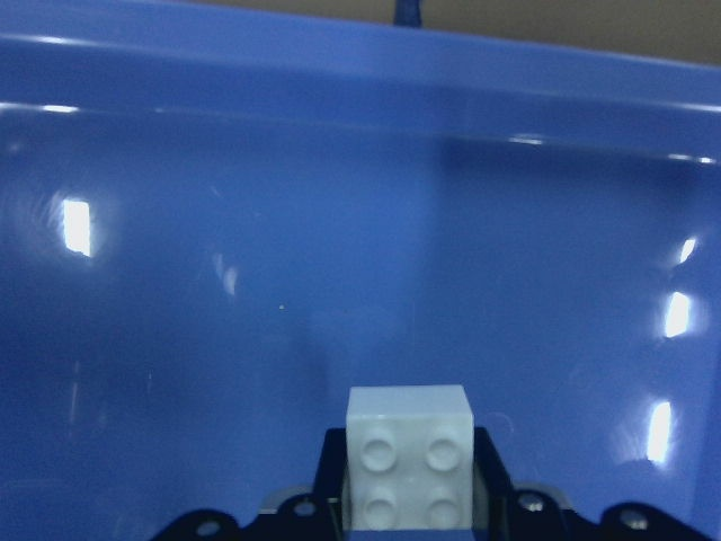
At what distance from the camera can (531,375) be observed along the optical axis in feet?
0.650

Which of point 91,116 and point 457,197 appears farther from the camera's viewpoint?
point 457,197

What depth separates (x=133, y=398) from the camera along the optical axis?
0.173 metres

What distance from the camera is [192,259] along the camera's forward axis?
0.555ft

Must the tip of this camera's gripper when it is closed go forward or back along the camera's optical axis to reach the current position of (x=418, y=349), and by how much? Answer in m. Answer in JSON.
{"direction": "forward", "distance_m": 0.028}

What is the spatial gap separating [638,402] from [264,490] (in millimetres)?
149

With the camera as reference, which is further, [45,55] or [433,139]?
[433,139]

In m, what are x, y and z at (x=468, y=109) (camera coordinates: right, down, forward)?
(0.033, -0.051, 0.164)

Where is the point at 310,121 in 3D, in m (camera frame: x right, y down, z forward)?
(-0.017, -0.049, 0.167)

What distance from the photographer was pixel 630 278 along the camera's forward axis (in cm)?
19.9

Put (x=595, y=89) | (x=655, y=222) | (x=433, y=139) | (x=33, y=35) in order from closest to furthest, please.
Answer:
(x=33, y=35) → (x=595, y=89) → (x=433, y=139) → (x=655, y=222)

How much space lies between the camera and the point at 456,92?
151 millimetres

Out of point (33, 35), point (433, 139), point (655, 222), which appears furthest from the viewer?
point (655, 222)

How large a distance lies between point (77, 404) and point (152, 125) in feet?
0.306

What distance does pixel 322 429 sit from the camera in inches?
7.35

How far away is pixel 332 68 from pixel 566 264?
11.2 centimetres

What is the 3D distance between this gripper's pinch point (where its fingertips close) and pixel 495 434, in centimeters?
5.5

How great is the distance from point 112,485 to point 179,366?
0.047 meters

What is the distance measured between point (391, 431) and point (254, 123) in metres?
0.102

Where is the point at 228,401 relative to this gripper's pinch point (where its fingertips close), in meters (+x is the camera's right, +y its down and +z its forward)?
(-0.059, -0.013, 0.019)

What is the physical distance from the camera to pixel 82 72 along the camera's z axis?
141mm

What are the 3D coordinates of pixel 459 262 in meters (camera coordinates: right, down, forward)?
(0.034, -0.004, 0.185)

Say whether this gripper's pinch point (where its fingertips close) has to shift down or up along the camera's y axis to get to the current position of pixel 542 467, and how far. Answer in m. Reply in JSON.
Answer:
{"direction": "down", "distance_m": 0.019}

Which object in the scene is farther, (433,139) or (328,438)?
(433,139)

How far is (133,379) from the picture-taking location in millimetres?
172

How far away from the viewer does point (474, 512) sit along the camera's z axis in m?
0.143

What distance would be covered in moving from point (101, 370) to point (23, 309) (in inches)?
1.19
